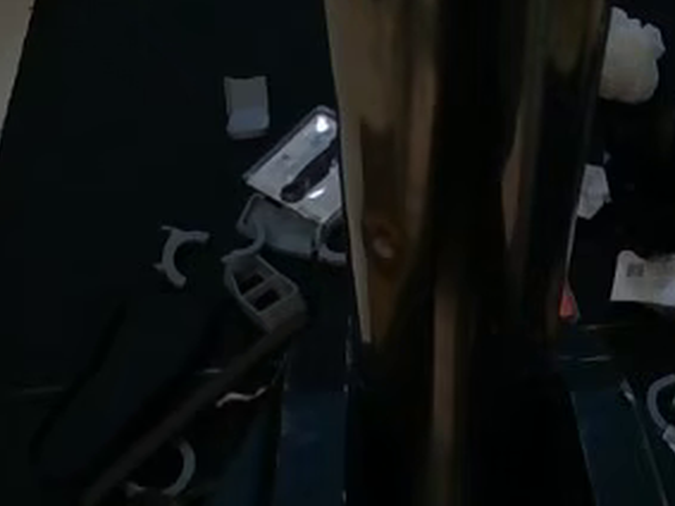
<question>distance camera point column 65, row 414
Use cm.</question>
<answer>Approximately 78.7cm</answer>
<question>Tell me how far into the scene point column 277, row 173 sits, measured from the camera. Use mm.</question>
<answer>Approximately 922mm</answer>
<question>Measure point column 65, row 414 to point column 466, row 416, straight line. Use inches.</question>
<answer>Approximately 29.6in</answer>
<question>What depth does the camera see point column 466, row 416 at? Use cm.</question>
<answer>Approximately 7.9cm</answer>
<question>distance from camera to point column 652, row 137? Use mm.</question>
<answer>Approximately 755mm</answer>
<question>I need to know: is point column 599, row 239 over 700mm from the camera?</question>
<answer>Yep</answer>
